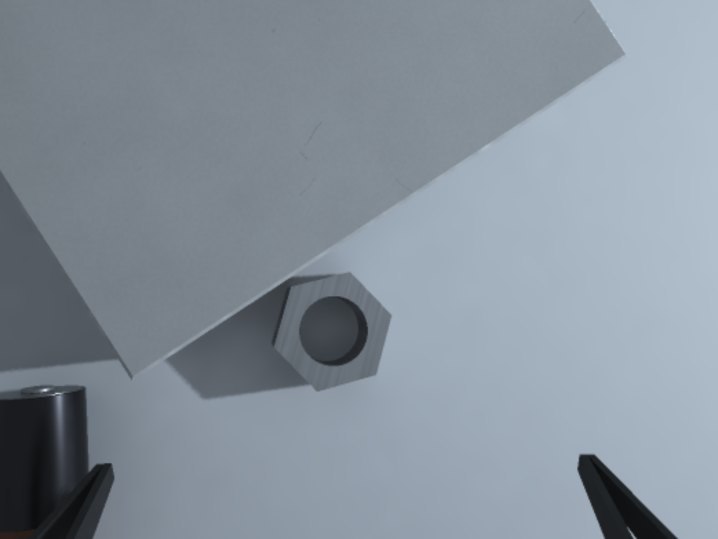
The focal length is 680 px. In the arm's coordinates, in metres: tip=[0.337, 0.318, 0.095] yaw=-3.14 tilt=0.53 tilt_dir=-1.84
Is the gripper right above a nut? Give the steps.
Nut: at (363, 346)
Going straight down, the gripper lands at: (313, 415)
Offset right in the image ≈ 0.014 m
Offset up in the image ≈ 0.023 m
Image right, in the arm's axes = (cos(yaw), sin(yaw)) = (cos(-3.14), sin(-3.14)) = (-1.000, -0.002)
Image up, in the arm's axes = (-sin(yaw), cos(yaw)) = (0.002, -1.000)
Move = offset right * image right + offset up * image up = 0.014 * (-1.000, -0.002) + 0.023 * (0.002, -1.000) = (-0.014, -0.023) m
Target = tip + move = (0.337, 0.318) + (-0.014, -0.023) = (0.323, 0.295) m
Distance to move = sqrt((-0.014)^2 + (-0.023)^2) = 0.027 m
Lined up (within 0.02 m)? 0.027 >= 0.02, so no
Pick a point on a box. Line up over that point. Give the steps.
Box: at (233, 72)
Going straight down, the gripper lands at: (313, 415)
Offset right in the image ≈ -0.025 m
Offset up in the image ≈ 0.088 m
Image right, in the arm's axes = (cos(yaw), sin(yaw)) = (cos(-3.14), sin(-3.14)) = (-1.000, -0.002)
Image up, in the arm's axes = (-sin(yaw), cos(yaw)) = (0.002, -1.000)
Move = offset right * image right + offset up * image up = -0.025 * (-1.000, -0.002) + 0.088 * (0.002, -1.000) = (0.025, -0.088) m
Target = tip + move = (0.337, 0.318) + (0.025, -0.088) = (0.362, 0.230) m
Distance to move = sqrt(0.025^2 + (-0.088)^2) = 0.091 m
Lined up already (within 0.02 m)? 0.091 >= 0.02, so no
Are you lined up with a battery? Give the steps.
Battery: at (32, 458)
Going straight down, the gripper lands at: (313, 415)
Offset right in the image ≈ -0.078 m
Offset up in the image ≈ -0.003 m
Image right, in the arm's axes = (cos(yaw), sin(yaw)) = (cos(-3.14), sin(-3.14)) = (-1.000, -0.002)
Image up, in the arm's axes = (-sin(yaw), cos(yaw)) = (0.002, -1.000)
Move = offset right * image right + offset up * image up = -0.078 * (-1.000, -0.002) + (-0.003) * (0.002, -1.000) = (0.078, 0.003) m
Target = tip + move = (0.337, 0.318) + (0.078, 0.003) = (0.415, 0.321) m
Distance to move = sqrt(0.078^2 + 0.003^2) = 0.078 m
Lined up (within 0.02 m)? 0.078 >= 0.02, so no
